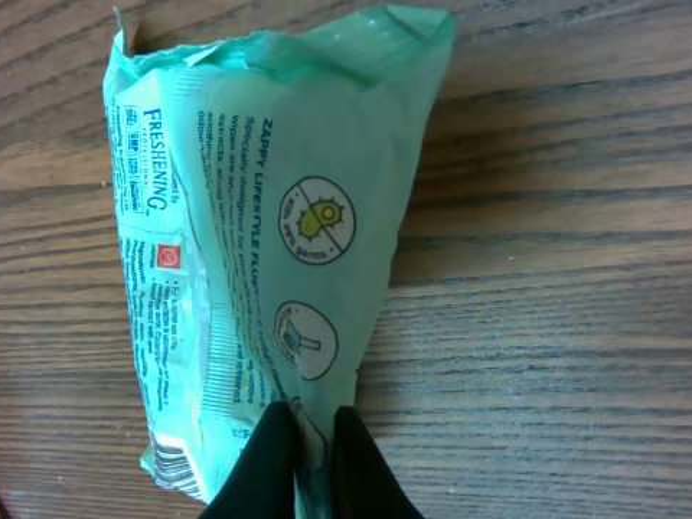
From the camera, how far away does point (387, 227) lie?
0.276 ft

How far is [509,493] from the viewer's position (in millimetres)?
132

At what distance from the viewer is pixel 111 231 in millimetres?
129

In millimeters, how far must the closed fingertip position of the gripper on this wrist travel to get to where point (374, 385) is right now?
36

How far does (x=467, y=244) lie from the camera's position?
0.111m

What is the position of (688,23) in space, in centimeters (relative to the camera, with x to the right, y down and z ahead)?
(6.4, -4.4, 9.0)

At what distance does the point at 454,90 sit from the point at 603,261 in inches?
2.00

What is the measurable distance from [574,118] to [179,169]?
81 millimetres

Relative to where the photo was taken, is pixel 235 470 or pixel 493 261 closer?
pixel 235 470

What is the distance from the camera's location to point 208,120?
0.082m

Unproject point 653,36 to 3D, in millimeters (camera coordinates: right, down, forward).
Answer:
(59, -43, 91)

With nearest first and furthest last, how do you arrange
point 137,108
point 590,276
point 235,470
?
point 235,470
point 137,108
point 590,276

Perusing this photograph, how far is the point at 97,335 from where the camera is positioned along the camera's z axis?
0.143 m

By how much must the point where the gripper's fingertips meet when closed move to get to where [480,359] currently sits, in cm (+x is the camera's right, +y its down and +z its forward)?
(3.8, -0.9, 2.6)

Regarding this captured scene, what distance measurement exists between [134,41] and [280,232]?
0.068 metres

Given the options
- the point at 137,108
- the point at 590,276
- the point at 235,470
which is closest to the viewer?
the point at 235,470

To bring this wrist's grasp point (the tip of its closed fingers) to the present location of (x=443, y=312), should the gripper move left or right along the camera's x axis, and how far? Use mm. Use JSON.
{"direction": "right", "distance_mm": 28}

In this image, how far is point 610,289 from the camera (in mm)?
109

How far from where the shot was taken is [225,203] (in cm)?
8.5

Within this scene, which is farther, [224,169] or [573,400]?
[573,400]

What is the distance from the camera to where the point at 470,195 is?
0.107 meters

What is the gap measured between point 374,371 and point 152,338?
5.8 cm

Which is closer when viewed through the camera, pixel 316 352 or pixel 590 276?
pixel 316 352

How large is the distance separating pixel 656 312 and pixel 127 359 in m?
0.145

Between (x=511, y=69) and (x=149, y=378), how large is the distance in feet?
0.349

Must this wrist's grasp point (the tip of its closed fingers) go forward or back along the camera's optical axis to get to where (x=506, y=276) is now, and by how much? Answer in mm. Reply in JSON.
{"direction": "forward", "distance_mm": 17}

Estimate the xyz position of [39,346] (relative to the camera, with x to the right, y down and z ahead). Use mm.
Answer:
(-101, 29, 149)
